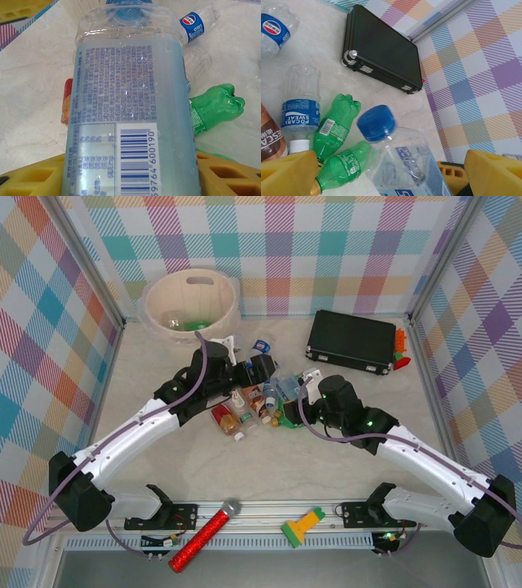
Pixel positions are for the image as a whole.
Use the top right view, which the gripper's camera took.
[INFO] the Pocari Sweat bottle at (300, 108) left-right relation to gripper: Left
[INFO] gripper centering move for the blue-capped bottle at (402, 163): 0.4 inches right, 1.2 inches down
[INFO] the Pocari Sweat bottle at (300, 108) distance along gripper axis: 6.7 inches
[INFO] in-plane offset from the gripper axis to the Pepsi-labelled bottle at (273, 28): 8.3 inches left, 2.4 inches up
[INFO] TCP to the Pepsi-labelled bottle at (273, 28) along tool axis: 9.7 inches
